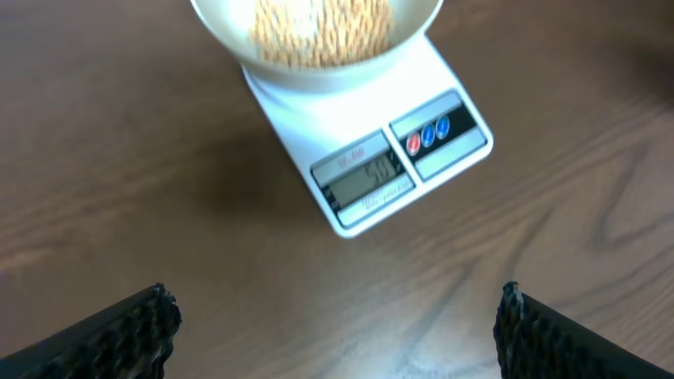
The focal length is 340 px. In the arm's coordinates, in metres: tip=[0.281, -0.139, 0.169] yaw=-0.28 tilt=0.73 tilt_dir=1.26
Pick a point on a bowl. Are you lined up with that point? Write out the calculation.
Bowl: pixel (225, 15)
Going straight down, the gripper lands at: (331, 294)
Offset right in the picture ~ -0.078 m
Offset up in the picture ~ 0.190 m
Picture right, in the arm's axes = (cos(yaw), sin(yaw)) = (cos(-0.28), sin(-0.28)) = (0.961, -0.276)
Picture up, in the arm's axes = (-sin(yaw), cos(yaw)) = (0.276, 0.961)
Move = offset right * picture right + offset up * picture up = -0.078 * (0.961, -0.276) + 0.190 * (0.276, 0.961) = (-0.023, 0.204) m
New position = tip + move = (0.281, -0.139) + (-0.023, 0.204) = (0.258, 0.065) m
Length of the move = sqrt((-0.023)**2 + 0.204**2) = 0.205 m
Lined up (within 0.02 m)? 0.205 >= 0.02, so no
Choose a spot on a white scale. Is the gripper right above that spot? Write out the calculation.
White scale: pixel (382, 138)
Going straight down, the gripper lands at: (331, 294)
Offset right in the picture ~ 0.038 m
Offset up in the picture ~ 0.120 m
Picture right, in the arm's axes = (cos(yaw), sin(yaw)) = (cos(-0.28), sin(-0.28)) = (0.961, -0.276)
Picture up, in the arm's axes = (-sin(yaw), cos(yaw)) = (0.276, 0.961)
Move = offset right * picture right + offset up * picture up = 0.038 * (0.961, -0.276) + 0.120 * (0.276, 0.961) = (0.070, 0.105) m
New position = tip + move = (0.281, -0.139) + (0.070, 0.105) = (0.351, -0.034) m
Length of the move = sqrt(0.070**2 + 0.105**2) = 0.126 m
Lined up (within 0.02 m)? 0.126 >= 0.02, so no
